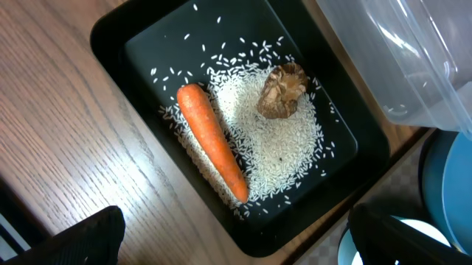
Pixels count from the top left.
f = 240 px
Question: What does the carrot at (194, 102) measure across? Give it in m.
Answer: 0.023

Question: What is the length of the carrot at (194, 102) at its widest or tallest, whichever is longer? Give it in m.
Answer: 0.132

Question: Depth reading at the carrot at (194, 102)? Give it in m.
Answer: 0.226

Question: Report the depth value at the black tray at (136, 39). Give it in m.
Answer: 0.245

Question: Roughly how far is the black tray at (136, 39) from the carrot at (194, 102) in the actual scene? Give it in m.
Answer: 0.095

